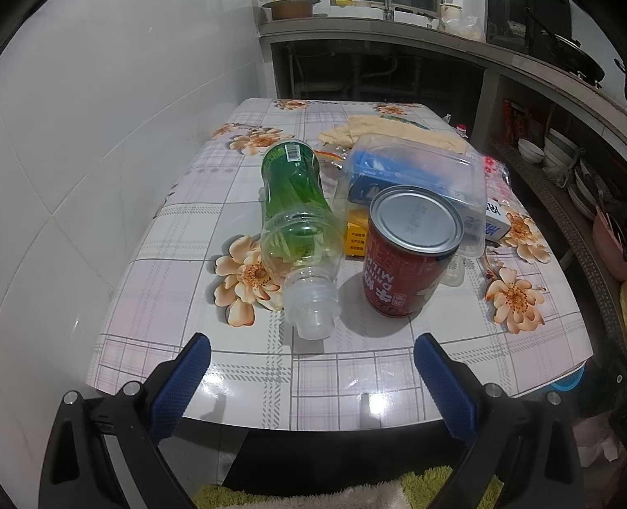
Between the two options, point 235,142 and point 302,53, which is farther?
point 302,53

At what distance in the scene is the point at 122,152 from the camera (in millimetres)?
242

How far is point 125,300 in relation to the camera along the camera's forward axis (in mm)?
209

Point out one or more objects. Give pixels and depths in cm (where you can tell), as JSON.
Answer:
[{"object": "red milk can", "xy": [410, 251], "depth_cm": 13.7}, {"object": "floral table", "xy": [187, 247], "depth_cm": 26.1}, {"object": "green plastic bottle", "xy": [297, 222], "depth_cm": 18.5}, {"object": "yellow small box", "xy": [356, 236], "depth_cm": 23.4}, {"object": "clear plastic box", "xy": [416, 177]}]

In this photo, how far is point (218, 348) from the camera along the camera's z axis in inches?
7.39

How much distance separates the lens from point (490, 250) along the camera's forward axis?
0.821 ft

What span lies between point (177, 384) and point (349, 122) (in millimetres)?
351

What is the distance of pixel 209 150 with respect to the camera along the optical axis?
1.368 feet

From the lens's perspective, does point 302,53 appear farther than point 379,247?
Yes

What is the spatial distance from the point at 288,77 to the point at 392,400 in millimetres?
1663

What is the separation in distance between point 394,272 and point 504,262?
0.640ft

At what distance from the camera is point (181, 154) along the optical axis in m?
0.400

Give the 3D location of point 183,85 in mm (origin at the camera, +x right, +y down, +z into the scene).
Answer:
(-252, -338, 361)

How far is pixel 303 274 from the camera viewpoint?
172 millimetres

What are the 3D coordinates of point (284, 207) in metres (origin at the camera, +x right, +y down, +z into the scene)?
(-0.024, -0.040, 0.206)

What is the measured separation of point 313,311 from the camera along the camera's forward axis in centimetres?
15.9

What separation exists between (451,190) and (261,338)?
8.40 inches
